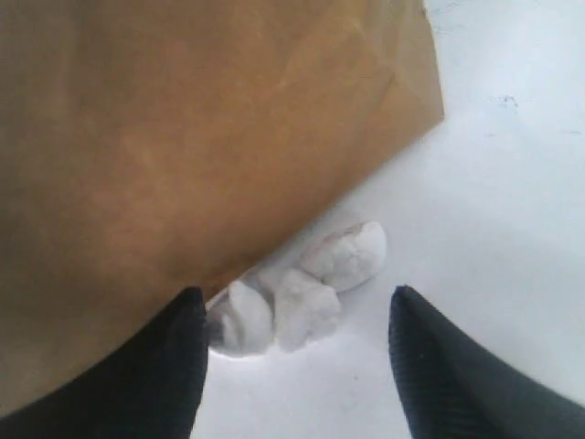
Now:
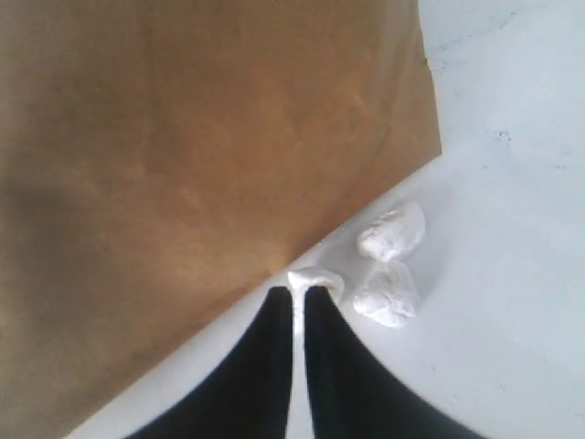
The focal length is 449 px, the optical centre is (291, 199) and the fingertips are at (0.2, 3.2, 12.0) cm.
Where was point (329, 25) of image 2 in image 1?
out of view
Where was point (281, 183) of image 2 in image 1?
[261, 138]
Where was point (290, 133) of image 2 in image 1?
[273, 65]
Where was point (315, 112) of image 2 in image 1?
[306, 36]
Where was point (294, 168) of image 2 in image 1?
[279, 118]
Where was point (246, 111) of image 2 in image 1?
[214, 23]
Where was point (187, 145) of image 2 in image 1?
[128, 70]
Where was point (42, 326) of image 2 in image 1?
out of view
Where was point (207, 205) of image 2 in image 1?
[162, 165]
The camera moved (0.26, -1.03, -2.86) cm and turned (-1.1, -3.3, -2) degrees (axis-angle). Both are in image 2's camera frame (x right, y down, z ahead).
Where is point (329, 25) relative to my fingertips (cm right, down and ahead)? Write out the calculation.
Match in image 1: out of view, so can't triangulate
Depth ≈ 10.3 cm
Right of the camera = (x - centre x) * depth / focal length = (329 - 291) * 10.3 / 449 = 0.9 cm
Down from the camera = (y - centre y) * depth / focal length = (25 - 199) * 10.3 / 449 = -4.0 cm
Offset = (right, down, depth) - fingertips = (0.9, -4.0, 10.3) - (0.2, 3.2, 12.0) = (0.7, -7.2, -1.7) cm
Between the fingers? no
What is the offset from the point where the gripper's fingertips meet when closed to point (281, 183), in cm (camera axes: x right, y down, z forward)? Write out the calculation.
Match in image 1: (261, 138)
Lens distortion: small
Corrected for the turn = (261, 138) rotated by (1.1, 3.3, 2) degrees = (289, 129)
Shift in y = 129 - 183 = -54 px
Pixels from centre = 129 - 199 = -70 px
Depth = (focal length * move down - pixels from centre * move ahead) / shift = (449 * (-1.03) - (-70) * (-2.86)) / (-54) = (-462.47 - 200.2) / (-54) = -662.67 / (-54) = 12.3 cm
Right of the camera = (x - centre x) * depth / focal length = (281 - 291) * 12.3 / 449 = -0.3 cm
Down from the camera = (y - centre y) * depth / focal length = (183 - 199) * 12.3 / 449 = -0.4 cm
Offset = (right, down, depth) - fingertips = (-0.3, -0.4, 12.3) - (0.2, 3.2, 12.0) = (-0.5, -3.6, 0.3) cm
Between the fingers? no
